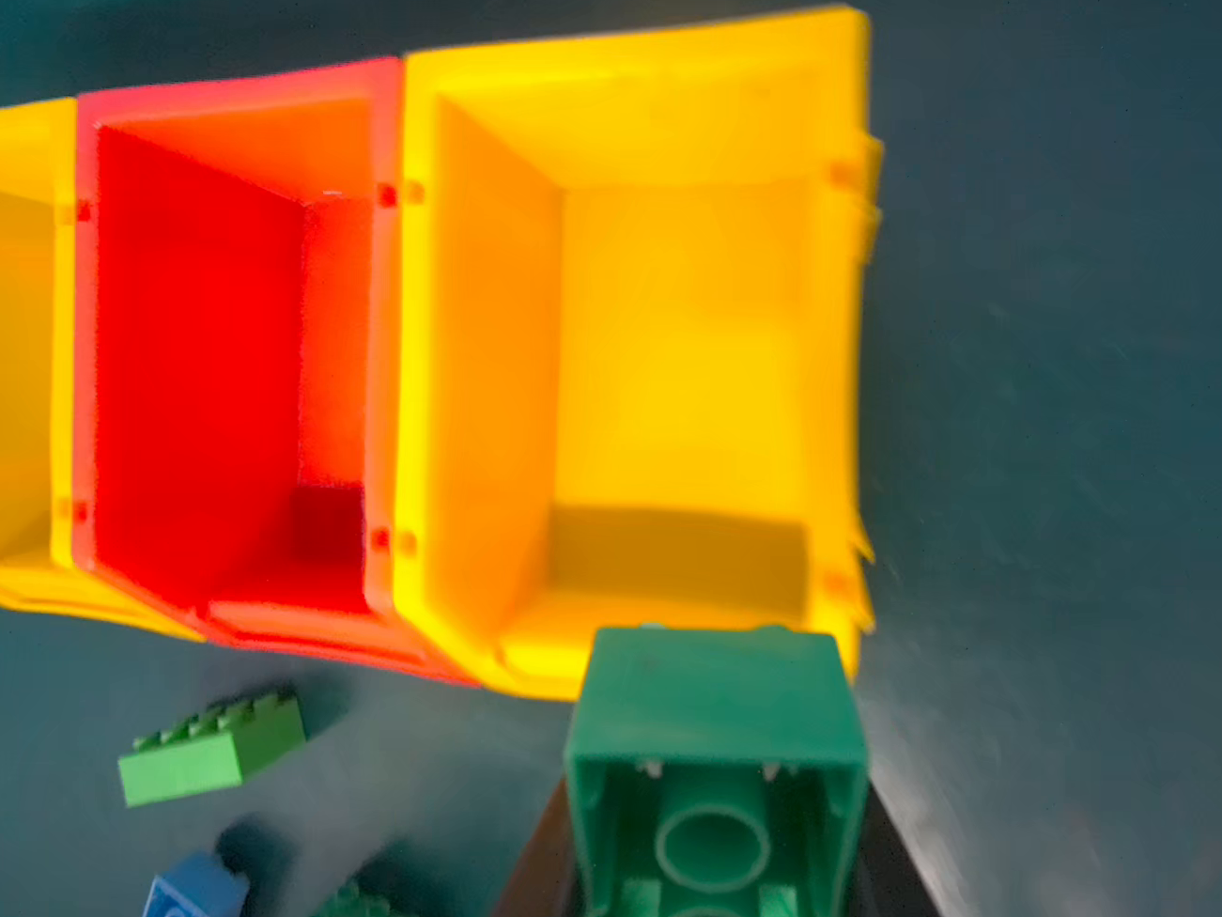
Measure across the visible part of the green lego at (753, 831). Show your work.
Actual size ≈ 2.8 cm
Opposite edges: (575, 831), (858, 831)
Size in the image = 858 − 575 = 283 px
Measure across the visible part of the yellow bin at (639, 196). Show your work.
Actual size ≈ 11.8 cm
Opposite edges: (401, 348), (857, 356)
Size in the image = √((857 − 401)² + (356 − 348)²) = 456 px
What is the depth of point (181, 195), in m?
0.219
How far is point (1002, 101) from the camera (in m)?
0.204
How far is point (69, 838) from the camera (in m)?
0.311
